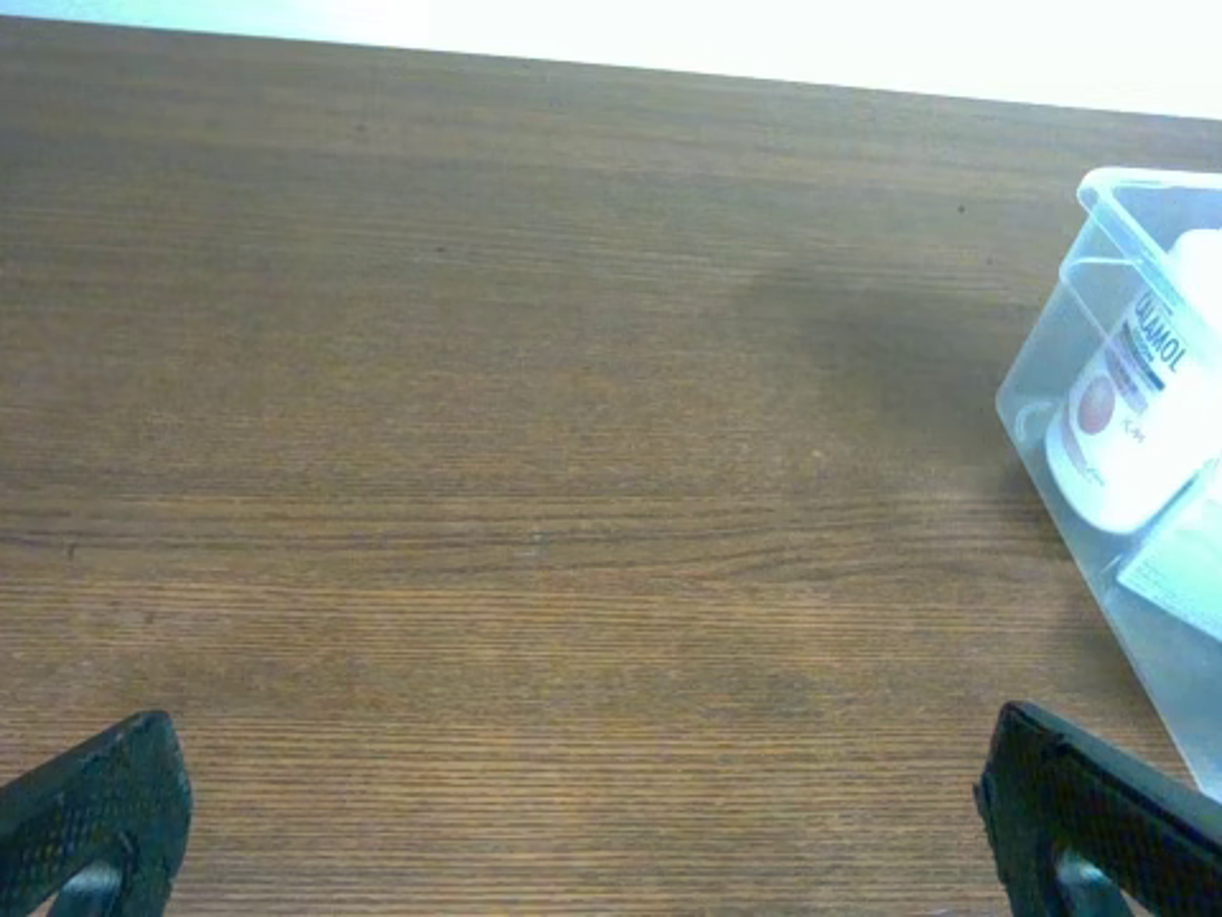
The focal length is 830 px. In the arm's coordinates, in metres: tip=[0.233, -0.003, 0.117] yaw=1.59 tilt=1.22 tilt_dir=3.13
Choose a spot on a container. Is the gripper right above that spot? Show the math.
Container: at (1210, 627)
Where the gripper would land: below the picture
Error right in the picture ≈ 0.188 m
Error up in the picture ≈ 0.088 m
Picture right, in the arm's axes = (cos(yaw), sin(yaw)) = (cos(1.59), sin(1.59)) = (-0.019, 1.000)
Picture up, in the arm's axes = (-sin(yaw), cos(yaw)) = (-1.000, -0.019)
Move = error right * picture right + error up * picture up = 0.188 * (-0.019, 1.000) + 0.088 * (-1.000, -0.019) = (-0.092, 0.186) m
New position = tip + move = (0.233, -0.003) + (-0.092, 0.186) = (0.141, 0.183) m
Distance to move = sqrt((-0.092)^2 + 0.186^2) = 0.208 m
Lined up (within 0.02 m)? 0.208 >= 0.02, so no
